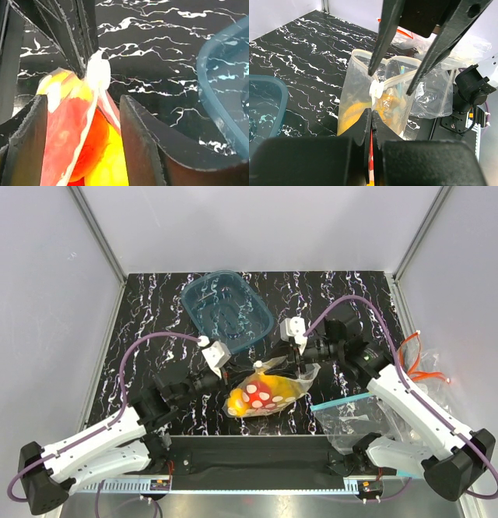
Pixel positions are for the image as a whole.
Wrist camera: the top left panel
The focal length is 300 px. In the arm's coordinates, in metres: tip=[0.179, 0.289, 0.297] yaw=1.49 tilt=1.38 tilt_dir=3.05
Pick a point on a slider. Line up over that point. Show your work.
Slider: at (97, 72)
Where the gripper would land: (65, 179)
Gap right in the image ~ 0.007 m
Gap up in the image ~ 0.020 m
Image right, in the arm's axes = (cos(yaw), sin(yaw)) = (cos(1.49), sin(1.49)) = (0.081, 0.997)
Image up, in the arm's axes = (-sin(yaw), cos(yaw)) = (-0.997, 0.081)
Move = gap right * image right + gap up * image up = 0.007 * (0.081, 0.997) + 0.020 * (-0.997, 0.081) = (-0.019, 0.009) m
New position = tip + move = (0.179, 0.289) + (-0.019, 0.009) = (0.160, 0.298) m
Length of the move = sqrt((-0.019)**2 + 0.009**2) = 0.021 m
Lined up already (within 0.02 m)? 0.021 >= 0.02, so no
